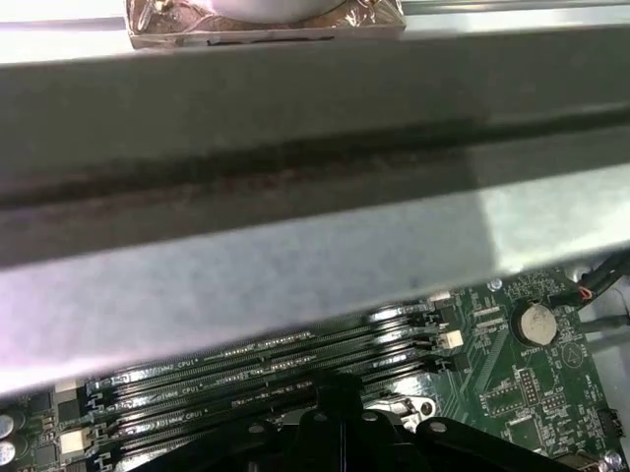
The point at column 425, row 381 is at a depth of 18 cm.
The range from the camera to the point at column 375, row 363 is 17 cm.
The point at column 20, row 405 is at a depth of 15 cm.
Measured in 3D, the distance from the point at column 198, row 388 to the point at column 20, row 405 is 7 cm.
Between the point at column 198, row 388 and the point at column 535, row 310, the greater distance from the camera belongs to the point at column 535, row 310.
